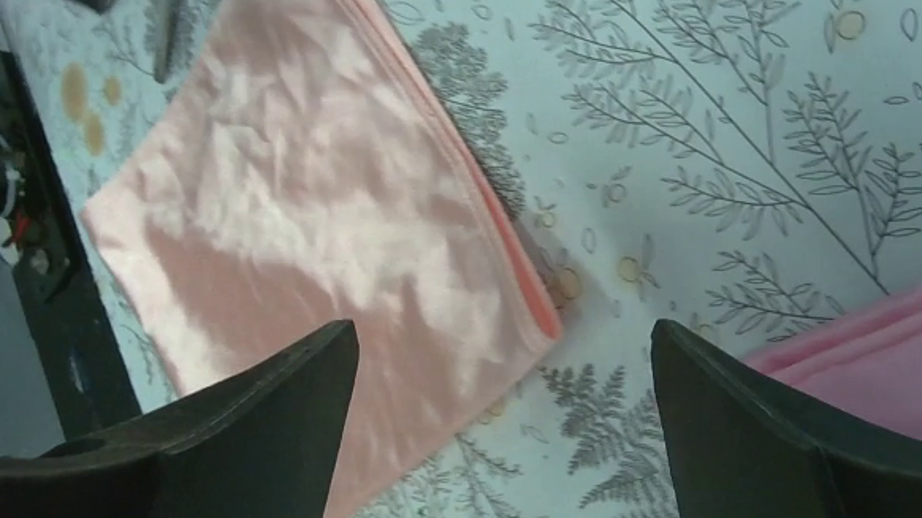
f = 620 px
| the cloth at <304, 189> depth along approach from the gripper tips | 13cm |
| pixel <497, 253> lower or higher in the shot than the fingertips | Higher |
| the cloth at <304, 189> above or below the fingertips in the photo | Above |
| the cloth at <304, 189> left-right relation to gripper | Left |
